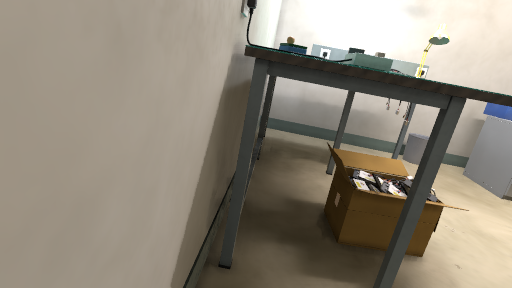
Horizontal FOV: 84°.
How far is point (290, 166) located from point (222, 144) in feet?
4.16

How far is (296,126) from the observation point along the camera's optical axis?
10.244 feet

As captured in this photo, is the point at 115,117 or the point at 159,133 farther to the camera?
the point at 159,133

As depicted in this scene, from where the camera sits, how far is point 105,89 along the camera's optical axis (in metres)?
0.24

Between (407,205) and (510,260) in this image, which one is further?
(510,260)

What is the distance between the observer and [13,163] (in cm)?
16.7

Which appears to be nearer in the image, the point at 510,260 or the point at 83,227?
the point at 83,227

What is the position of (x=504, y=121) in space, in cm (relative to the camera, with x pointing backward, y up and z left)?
(-242.9, 19.1, -210.8)

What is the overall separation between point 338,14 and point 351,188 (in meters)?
2.16

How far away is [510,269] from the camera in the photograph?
1345 mm

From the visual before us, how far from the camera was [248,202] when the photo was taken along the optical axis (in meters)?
1.50

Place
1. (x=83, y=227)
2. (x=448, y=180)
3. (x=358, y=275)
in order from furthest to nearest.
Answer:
(x=448, y=180) → (x=358, y=275) → (x=83, y=227)

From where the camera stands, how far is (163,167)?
42.1cm

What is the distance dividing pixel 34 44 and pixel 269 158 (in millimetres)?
2067

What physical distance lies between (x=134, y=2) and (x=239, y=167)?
0.68m

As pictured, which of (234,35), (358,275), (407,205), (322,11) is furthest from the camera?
(322,11)

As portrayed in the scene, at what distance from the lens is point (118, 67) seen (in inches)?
9.98

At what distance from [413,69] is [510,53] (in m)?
1.09

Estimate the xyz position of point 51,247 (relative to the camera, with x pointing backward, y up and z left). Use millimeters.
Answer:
(-214, -78, 153)

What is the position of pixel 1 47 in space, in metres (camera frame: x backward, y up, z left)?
(-0.146, 0.049, 0.130)

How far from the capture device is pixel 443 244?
4.761 feet

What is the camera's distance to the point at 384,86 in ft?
2.62

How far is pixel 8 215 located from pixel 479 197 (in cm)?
283.6
